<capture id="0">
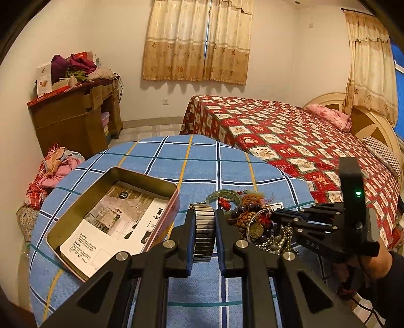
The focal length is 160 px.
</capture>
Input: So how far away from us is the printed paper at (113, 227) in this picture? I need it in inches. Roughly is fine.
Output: 8in
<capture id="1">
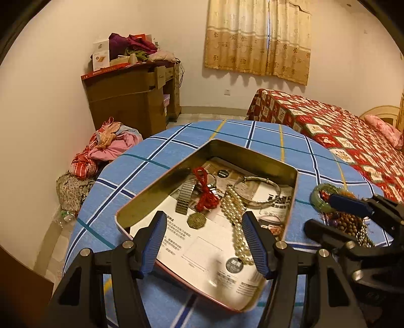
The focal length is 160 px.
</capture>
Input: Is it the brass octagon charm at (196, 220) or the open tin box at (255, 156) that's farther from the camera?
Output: the open tin box
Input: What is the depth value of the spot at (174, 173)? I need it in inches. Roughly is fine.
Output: 8in
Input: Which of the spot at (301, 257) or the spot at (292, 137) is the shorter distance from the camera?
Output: the spot at (301, 257)
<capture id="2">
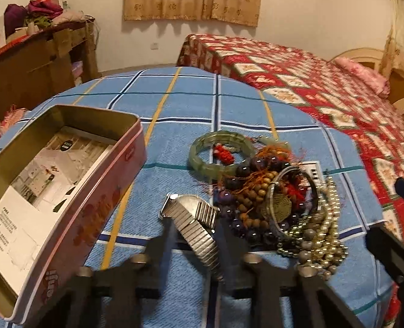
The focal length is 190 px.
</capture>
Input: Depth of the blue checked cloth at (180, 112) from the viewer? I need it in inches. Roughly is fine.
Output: 10in
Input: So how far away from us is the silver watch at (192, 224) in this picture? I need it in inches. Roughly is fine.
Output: 5in
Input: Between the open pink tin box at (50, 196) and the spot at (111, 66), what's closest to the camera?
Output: the open pink tin box at (50, 196)
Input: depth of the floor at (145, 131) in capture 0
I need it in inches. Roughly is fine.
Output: 77in
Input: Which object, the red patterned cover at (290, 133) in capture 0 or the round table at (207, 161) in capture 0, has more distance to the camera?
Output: the red patterned cover
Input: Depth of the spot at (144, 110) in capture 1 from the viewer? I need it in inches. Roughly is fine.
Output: 40in
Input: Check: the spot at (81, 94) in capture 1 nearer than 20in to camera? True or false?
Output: false
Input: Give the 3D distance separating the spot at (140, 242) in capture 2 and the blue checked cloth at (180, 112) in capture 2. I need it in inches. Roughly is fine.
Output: 7in
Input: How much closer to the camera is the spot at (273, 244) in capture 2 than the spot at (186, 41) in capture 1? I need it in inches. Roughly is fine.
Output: 52in
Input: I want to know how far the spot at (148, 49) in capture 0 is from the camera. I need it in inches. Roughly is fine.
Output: 55in
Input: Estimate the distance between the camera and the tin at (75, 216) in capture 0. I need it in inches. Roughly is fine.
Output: 7in
